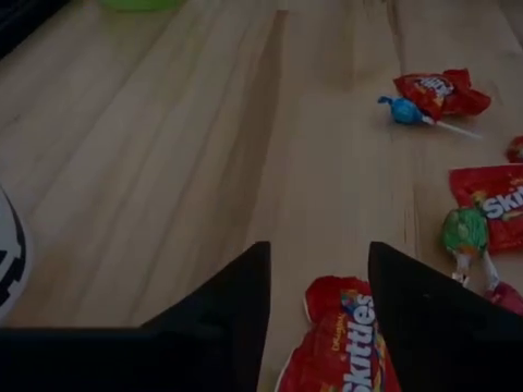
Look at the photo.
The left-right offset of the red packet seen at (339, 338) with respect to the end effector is 0.013 m to the right.
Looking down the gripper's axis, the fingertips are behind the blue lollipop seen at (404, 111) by 0.202 m.
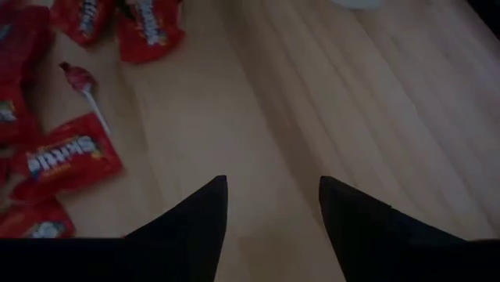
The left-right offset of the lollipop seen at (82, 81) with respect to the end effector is 0.173 m to the left.
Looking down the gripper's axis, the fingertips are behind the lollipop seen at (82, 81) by 0.149 m.
